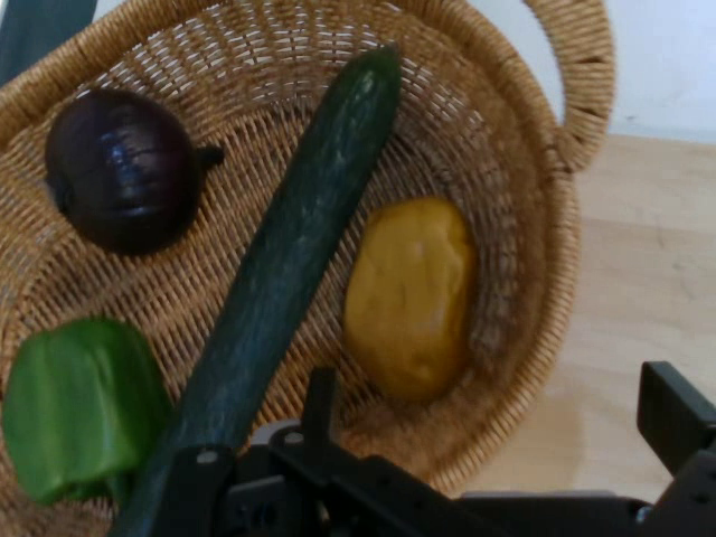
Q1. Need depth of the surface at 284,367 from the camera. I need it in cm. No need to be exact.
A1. Around 35 centimeters.

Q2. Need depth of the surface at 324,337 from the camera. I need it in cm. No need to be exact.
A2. Around 35 centimeters.

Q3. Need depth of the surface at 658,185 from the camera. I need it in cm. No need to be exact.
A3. Around 34 centimeters.

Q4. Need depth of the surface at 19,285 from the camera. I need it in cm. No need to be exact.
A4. Around 37 centimeters.

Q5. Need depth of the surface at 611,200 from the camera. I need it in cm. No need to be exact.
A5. Around 34 centimeters.

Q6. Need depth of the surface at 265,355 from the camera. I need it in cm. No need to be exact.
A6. Around 31 centimeters.

